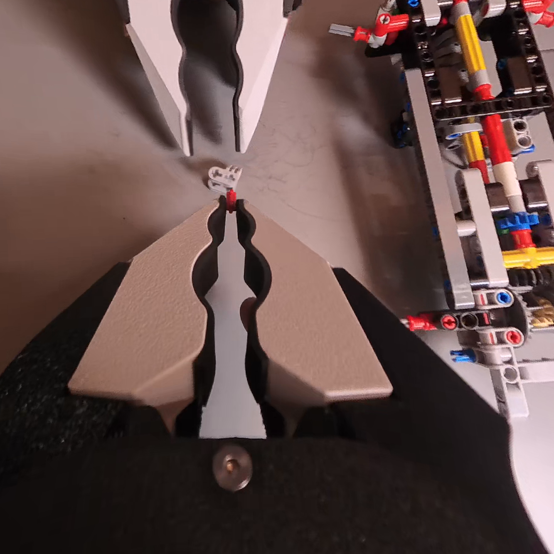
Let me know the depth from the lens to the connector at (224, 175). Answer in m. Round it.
approximately 0.17 meters
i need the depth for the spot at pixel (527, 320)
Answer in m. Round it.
approximately 0.16 meters
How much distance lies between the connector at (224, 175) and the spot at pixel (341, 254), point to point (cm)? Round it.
approximately 8 centimeters
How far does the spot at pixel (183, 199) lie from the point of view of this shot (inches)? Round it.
approximately 7 inches
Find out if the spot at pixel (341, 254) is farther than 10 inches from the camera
no
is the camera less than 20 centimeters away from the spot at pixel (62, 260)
yes
